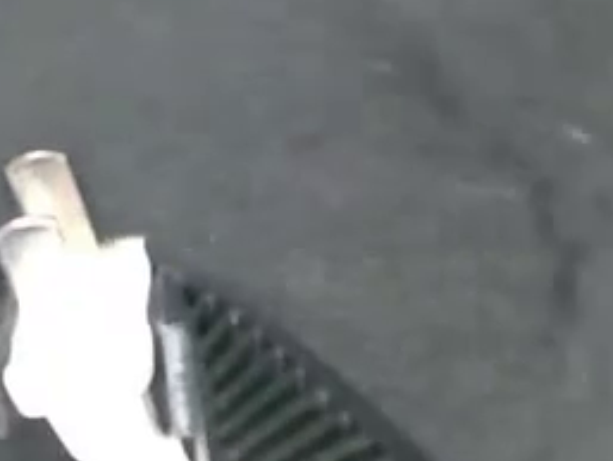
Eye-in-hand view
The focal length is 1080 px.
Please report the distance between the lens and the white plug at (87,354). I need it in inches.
About 4.8 inches from the camera.
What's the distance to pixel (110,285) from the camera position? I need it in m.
About 0.121 metres.
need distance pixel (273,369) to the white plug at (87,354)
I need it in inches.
About 0.9 inches apart.
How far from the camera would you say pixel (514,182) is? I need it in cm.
The depth is 12.3 centimetres.
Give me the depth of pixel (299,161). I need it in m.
The camera is 0.118 metres from pixel (299,161).
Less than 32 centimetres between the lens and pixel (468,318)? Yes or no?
yes
